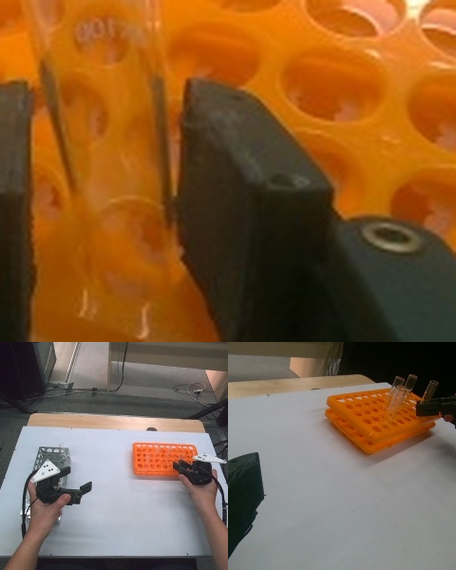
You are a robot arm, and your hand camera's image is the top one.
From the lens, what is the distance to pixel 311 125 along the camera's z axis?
0.422ft

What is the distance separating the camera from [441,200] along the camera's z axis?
0.127 meters

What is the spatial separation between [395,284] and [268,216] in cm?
1.4

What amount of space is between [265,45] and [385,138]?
3.0 centimetres

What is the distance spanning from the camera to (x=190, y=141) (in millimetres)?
91

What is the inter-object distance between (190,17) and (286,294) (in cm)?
7.7

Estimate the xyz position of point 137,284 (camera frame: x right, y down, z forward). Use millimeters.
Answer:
(-14, 18, 106)

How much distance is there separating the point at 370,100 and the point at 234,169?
0.063 m

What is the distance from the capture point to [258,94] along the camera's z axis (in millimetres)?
132

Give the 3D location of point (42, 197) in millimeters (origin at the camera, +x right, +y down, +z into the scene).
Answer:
(-30, 4, 108)

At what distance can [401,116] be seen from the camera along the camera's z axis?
132 millimetres

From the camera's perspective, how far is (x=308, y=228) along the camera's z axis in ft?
0.258

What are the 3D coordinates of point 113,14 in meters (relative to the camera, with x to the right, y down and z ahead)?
(-0.012, -0.017, 0.072)

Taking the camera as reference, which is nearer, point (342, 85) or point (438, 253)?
point (438, 253)

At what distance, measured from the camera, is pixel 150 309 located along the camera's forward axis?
10.6 cm

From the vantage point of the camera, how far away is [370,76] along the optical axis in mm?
139

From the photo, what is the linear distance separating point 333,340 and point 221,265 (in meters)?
0.016

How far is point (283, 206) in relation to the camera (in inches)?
3.02

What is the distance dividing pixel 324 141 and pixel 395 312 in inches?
2.50

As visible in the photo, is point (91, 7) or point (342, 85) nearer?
point (91, 7)
